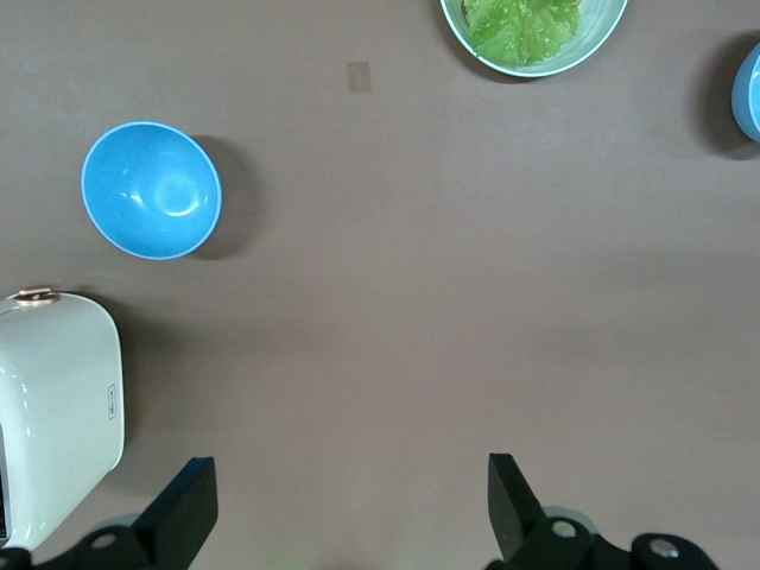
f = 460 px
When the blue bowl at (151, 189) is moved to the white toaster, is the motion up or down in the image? Down.
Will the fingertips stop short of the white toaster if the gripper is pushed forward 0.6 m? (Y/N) N.
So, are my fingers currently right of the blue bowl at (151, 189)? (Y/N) Y.
